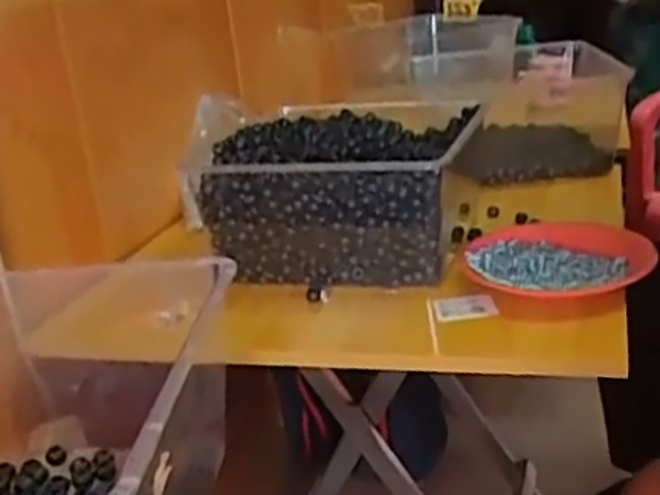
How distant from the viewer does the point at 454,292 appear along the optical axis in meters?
0.88

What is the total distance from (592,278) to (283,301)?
1.031ft

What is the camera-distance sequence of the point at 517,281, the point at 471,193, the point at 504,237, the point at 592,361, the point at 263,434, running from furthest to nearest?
1. the point at 263,434
2. the point at 471,193
3. the point at 504,237
4. the point at 517,281
5. the point at 592,361

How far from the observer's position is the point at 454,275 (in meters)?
0.91

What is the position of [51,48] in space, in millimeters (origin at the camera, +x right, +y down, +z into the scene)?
(-293, -210, 938)

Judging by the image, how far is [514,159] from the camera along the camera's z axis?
4.444ft

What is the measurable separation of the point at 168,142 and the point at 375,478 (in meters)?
0.73

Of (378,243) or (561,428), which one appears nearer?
(378,243)

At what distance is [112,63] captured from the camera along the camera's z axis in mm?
1447

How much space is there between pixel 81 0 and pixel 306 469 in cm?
81.2

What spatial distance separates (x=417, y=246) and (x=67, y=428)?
42.3cm

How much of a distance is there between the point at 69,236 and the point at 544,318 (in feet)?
1.90

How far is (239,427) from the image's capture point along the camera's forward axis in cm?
130.2

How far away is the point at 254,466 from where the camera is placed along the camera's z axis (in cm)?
131.8

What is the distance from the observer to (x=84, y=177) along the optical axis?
3.414 feet

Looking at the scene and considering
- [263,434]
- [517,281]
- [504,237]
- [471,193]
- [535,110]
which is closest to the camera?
[517,281]

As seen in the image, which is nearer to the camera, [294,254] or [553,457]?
[294,254]

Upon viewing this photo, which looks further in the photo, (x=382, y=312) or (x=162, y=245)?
(x=162, y=245)

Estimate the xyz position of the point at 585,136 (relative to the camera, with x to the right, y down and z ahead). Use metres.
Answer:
(0.366, -0.159, 1.231)

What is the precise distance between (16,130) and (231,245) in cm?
26.5

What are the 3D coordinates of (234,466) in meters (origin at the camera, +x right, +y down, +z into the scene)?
(-0.143, 0.329, 1.311)

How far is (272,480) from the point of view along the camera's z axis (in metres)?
1.33

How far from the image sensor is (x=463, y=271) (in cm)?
90.3
